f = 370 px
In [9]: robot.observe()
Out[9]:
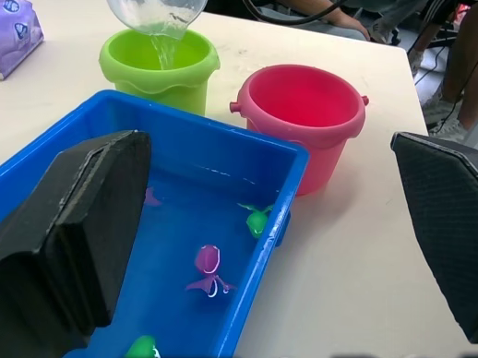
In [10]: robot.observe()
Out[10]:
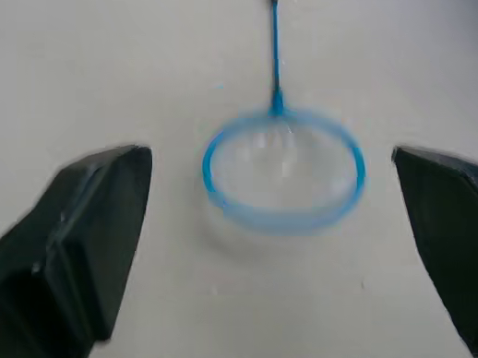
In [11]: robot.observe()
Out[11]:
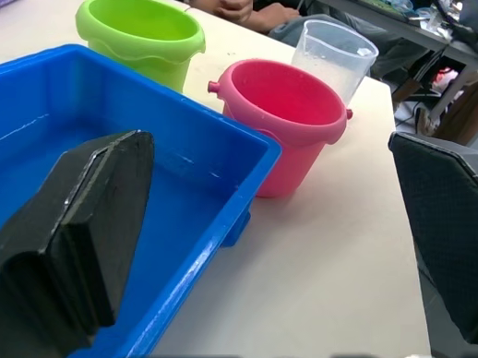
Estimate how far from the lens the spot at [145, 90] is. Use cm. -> Roughly 28.0 cm.
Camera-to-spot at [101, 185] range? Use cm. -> Approximately 6.5 cm.
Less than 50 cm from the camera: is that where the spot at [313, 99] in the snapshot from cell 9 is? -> Yes
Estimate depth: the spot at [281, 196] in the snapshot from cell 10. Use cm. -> Depth: 16.0 cm.
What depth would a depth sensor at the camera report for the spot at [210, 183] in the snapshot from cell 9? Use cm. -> 33.0 cm.
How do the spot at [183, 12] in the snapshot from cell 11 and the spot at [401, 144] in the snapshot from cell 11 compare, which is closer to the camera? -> I'd say the spot at [401, 144] in the snapshot from cell 11.
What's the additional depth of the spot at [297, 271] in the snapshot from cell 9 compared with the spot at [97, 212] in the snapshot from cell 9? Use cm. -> I'd say 22.8 cm.
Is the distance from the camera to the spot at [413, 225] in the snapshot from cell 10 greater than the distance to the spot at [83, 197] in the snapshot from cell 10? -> Yes
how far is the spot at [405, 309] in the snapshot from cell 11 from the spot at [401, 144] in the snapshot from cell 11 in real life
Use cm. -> 23.7 cm or so.
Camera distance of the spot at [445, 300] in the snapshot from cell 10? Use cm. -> Approximately 7.7 cm.
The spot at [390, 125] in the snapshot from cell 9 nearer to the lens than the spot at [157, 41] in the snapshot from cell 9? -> No
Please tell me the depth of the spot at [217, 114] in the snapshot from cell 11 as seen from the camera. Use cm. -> Roughly 27.0 cm from the viewpoint.
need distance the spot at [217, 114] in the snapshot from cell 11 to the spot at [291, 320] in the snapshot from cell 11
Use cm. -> 15.5 cm
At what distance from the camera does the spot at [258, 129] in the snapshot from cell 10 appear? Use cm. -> That's 17.5 cm.
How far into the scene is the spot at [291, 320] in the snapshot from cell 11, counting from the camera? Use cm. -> Roughly 24.9 cm.
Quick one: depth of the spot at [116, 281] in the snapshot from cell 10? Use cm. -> Looks like 7.6 cm.
